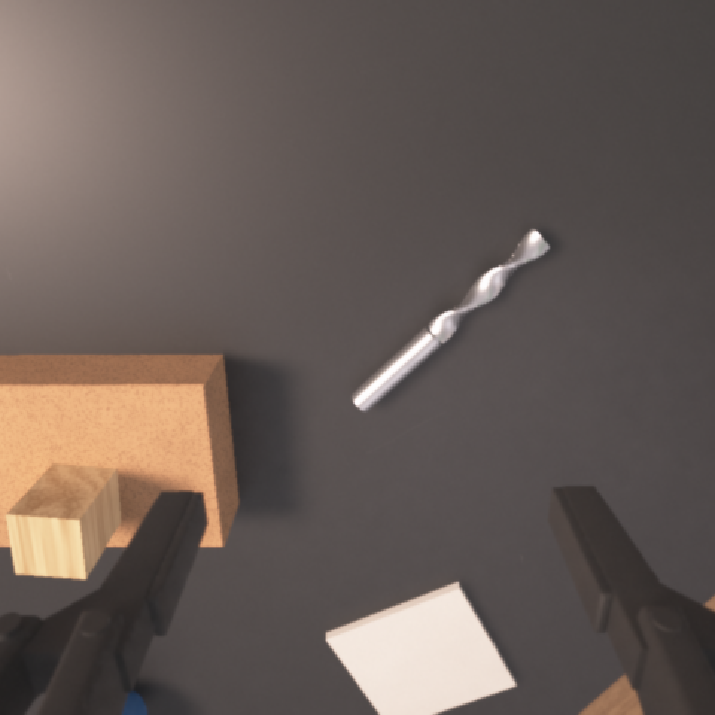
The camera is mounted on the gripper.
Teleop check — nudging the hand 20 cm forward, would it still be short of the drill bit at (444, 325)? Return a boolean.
False
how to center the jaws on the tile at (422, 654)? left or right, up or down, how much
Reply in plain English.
3.2 cm to the right and 23.2 cm down should do it.
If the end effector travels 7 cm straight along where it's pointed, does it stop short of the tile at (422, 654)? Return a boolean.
True
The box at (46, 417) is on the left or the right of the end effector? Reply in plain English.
For the box at (46, 417), it's left.
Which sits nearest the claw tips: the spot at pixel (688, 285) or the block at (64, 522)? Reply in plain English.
The block at (64, 522) — that one's closer.
